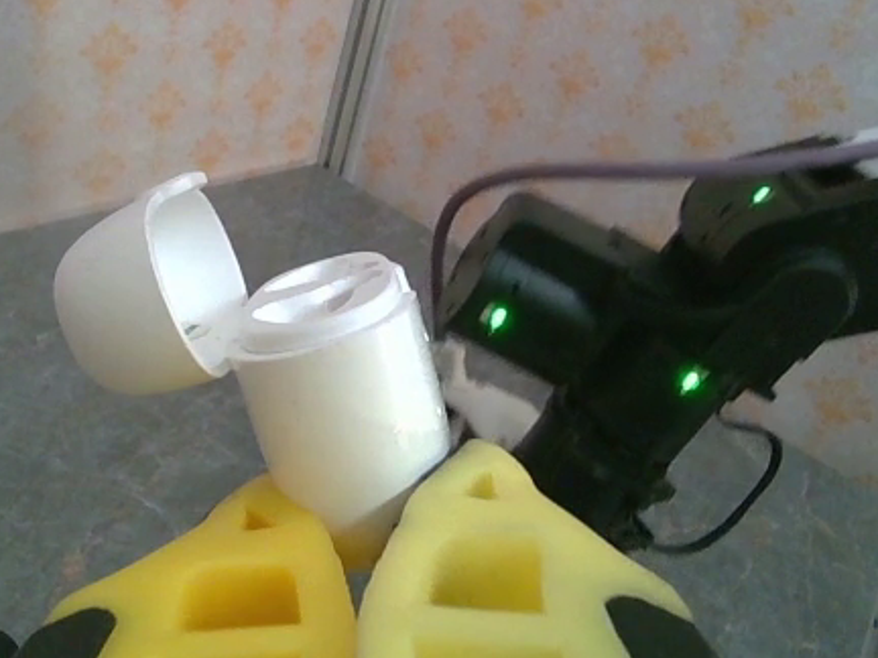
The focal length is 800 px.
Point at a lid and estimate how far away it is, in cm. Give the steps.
Location: (151, 291)
Opposite edges: (118, 212), (184, 387)
Apparent size = sqrt((184 - 118)^2 + (387 - 212)^2) = 187 px
Physical size ≈ 1.9 cm
Distance = focal length * physical size / apparent size = 800 * 1.9 / 187 = 8.1 cm
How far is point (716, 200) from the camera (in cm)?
32.8
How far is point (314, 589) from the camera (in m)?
0.065
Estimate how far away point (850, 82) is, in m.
0.680
